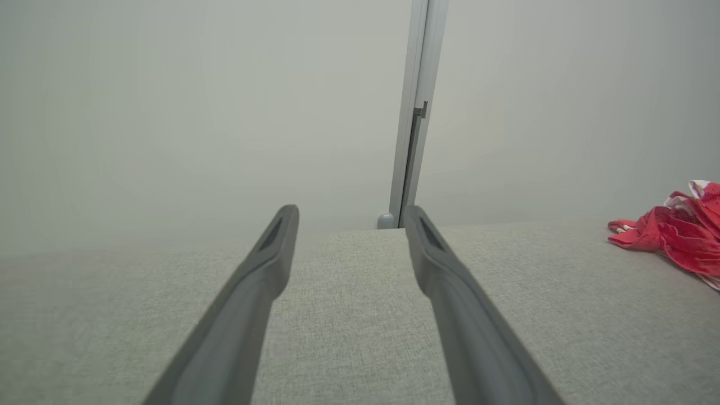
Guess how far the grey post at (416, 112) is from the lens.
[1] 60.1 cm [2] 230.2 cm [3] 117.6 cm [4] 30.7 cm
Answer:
1
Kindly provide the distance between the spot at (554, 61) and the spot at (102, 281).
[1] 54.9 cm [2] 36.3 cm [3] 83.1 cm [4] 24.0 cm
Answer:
3
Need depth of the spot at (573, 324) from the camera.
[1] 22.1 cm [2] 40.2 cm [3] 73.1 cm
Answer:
1
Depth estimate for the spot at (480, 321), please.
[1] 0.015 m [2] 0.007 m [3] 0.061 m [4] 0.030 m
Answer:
3
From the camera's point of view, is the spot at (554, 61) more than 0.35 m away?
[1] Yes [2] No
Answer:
1
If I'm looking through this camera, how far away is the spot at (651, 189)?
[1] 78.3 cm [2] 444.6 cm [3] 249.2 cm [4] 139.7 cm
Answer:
1
